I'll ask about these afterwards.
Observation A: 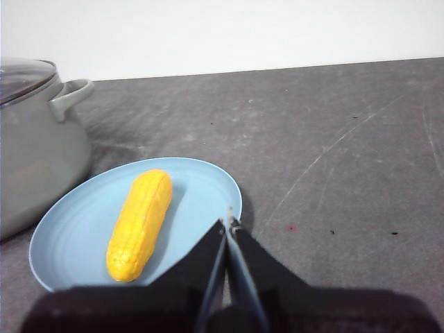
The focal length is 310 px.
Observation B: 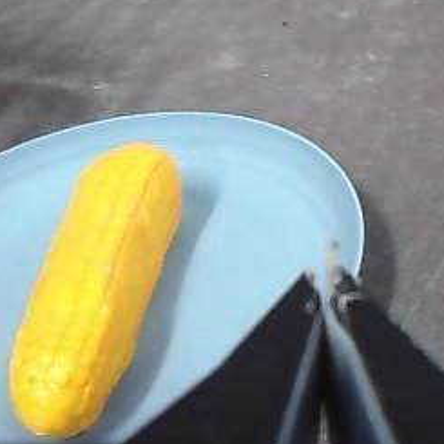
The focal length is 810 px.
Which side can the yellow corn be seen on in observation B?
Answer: left
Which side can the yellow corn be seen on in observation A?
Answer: left
